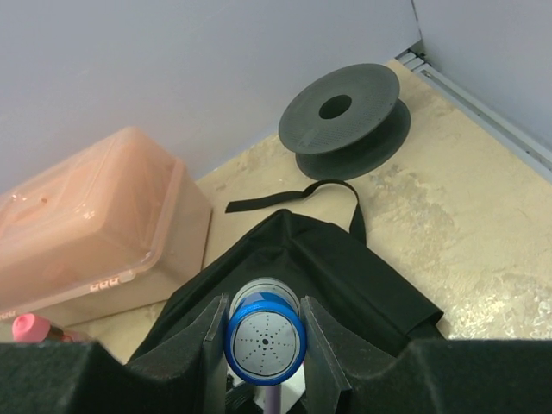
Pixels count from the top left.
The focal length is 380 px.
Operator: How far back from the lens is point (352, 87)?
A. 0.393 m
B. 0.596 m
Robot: B
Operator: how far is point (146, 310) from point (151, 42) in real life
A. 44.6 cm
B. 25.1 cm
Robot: A
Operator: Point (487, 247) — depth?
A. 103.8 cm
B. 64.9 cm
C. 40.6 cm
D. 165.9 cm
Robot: C
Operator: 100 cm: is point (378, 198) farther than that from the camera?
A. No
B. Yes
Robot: A
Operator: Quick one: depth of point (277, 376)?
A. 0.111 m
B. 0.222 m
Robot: A
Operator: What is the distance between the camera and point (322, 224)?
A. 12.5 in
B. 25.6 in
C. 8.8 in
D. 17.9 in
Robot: D
